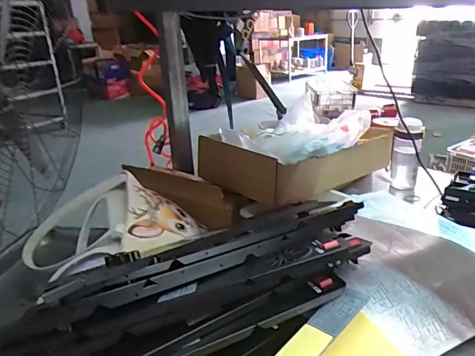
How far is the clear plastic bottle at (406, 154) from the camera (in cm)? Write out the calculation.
Endpoints: (411, 117), (399, 190)
True size ≈ 21.0 cm
Size in pixels = √((411 - 399)² + (190 - 117)²) = 74 px
Focal length ≈ 400 px
Depth = focal length × true size / size in pixels = 400 × 21.0 / 74 = 113.5 cm
